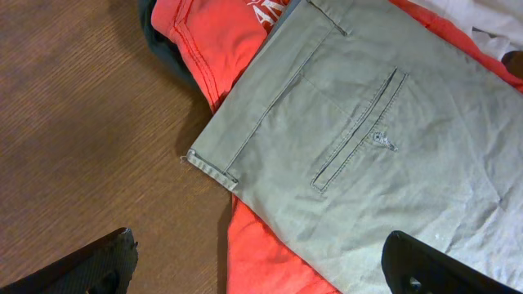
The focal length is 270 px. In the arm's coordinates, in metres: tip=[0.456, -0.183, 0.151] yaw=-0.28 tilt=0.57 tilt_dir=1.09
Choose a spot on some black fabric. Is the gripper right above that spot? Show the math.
Black fabric: pixel (162, 47)
Spot straight below the gripper: (238, 204)
Error right in the picture ≈ -0.066 m
Error up in the picture ≈ 0.127 m
Picture right, in the arm's axes = (cos(yaw), sin(yaw)) = (cos(-0.28), sin(-0.28)) = (0.961, -0.276)
Picture up, in the arm's axes = (-sin(yaw), cos(yaw)) = (0.276, 0.961)
Move = error right × picture right + error up × picture up = -0.066 × (0.961, -0.276) + 0.127 × (0.276, 0.961) = (-0.028, 0.140) m
Goal = tip + move = (0.456, -0.183) + (-0.028, 0.140) = (0.428, -0.043) m
Length of the move = √((-0.028)² + 0.140²) = 0.143 m
Lined up (within 0.02 m)? 0.143 ≥ 0.02, so no
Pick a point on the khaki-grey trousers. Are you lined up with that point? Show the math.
Khaki-grey trousers: pixel (360, 140)
Spot straight below the gripper: (238, 204)
Error right in the picture ≈ 0.108 m
Error up in the picture ≈ 0.058 m
Picture right, in the arm's axes = (cos(yaw), sin(yaw)) = (cos(-0.28), sin(-0.28)) = (0.961, -0.276)
Picture up, in the arm's axes = (-sin(yaw), cos(yaw)) = (0.276, 0.961)
Move = error right × picture right + error up × picture up = 0.108 × (0.961, -0.276) + 0.058 × (0.276, 0.961) = (0.120, 0.026) m
Goal = tip + move = (0.456, -0.183) + (0.120, 0.026) = (0.576, -0.157) m
Length of the move = √(0.120² + 0.026²) = 0.123 m
Lined up (within 0.02 m)? 0.123 ≥ 0.02, so no
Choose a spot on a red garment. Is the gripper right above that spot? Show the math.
Red garment: pixel (218, 44)
Spot straight below the gripper: (238, 204)
Error right in the picture ≈ -0.021 m
Error up in the picture ≈ 0.130 m
Picture right, in the arm's axes = (cos(yaw), sin(yaw)) = (cos(-0.28), sin(-0.28)) = (0.961, -0.276)
Picture up, in the arm's axes = (-sin(yaw), cos(yaw)) = (0.276, 0.961)
Move = error right × picture right + error up × picture up = -0.021 × (0.961, -0.276) + 0.130 × (0.276, 0.961) = (0.016, 0.131) m
Goal = tip + move = (0.456, -0.183) + (0.016, 0.131) = (0.472, -0.052) m
Length of the move = √(0.016² + 0.131²) = 0.132 m
Lined up (within 0.02 m)? 0.132 ≥ 0.02, so no
